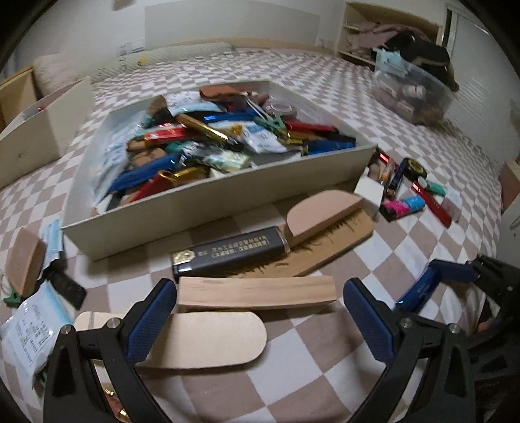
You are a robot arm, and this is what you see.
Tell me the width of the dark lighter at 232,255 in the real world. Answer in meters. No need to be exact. Approximately 0.02 meters
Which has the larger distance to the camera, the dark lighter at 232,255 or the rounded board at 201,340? The dark lighter
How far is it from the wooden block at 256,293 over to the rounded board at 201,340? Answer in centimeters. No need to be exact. Approximately 4 centimeters
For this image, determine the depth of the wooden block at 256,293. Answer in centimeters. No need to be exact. Approximately 11 centimeters
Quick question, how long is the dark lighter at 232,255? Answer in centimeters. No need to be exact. Approximately 8 centimeters
